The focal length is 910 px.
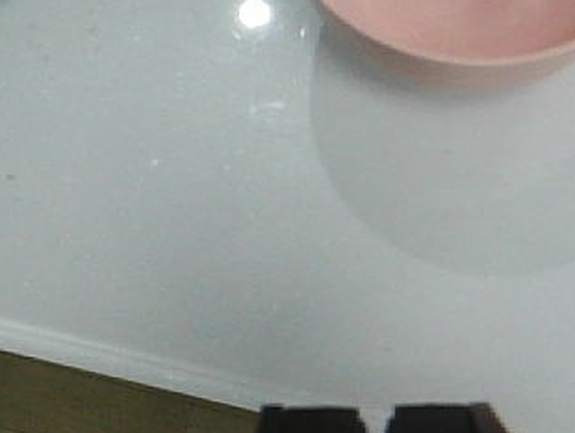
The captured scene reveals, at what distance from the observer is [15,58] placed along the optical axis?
1.176 feet

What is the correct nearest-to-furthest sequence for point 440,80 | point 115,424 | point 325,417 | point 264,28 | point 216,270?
point 325,417
point 440,80
point 216,270
point 264,28
point 115,424

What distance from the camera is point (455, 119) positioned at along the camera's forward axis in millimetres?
339

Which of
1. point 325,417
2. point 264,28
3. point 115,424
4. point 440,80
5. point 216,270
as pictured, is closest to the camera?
point 325,417

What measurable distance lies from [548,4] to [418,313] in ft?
0.41

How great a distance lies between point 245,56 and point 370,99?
0.05 meters

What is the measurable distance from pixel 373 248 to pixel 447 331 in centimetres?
3.9

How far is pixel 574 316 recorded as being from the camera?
1.004 ft

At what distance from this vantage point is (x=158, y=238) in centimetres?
32.6

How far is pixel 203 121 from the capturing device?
1.129ft

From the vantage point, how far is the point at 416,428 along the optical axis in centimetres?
10.4

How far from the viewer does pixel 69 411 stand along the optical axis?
3.690 ft

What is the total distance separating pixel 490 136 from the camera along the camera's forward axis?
0.34 metres

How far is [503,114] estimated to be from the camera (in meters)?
0.34

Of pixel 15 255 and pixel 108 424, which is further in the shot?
pixel 108 424

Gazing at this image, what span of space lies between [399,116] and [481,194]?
4.3 cm

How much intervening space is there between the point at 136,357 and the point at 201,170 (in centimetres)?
7.2

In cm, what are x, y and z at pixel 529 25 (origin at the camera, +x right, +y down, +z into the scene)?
(9.0, -7.1, 33.4)

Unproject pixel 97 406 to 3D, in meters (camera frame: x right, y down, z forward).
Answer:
(-0.228, 0.229, 1.125)

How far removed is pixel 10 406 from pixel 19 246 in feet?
2.84

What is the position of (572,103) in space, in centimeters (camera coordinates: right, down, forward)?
(10.7, -4.3, 33.8)

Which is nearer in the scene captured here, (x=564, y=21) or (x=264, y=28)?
(x=564, y=21)

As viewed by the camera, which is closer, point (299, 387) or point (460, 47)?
point (299, 387)
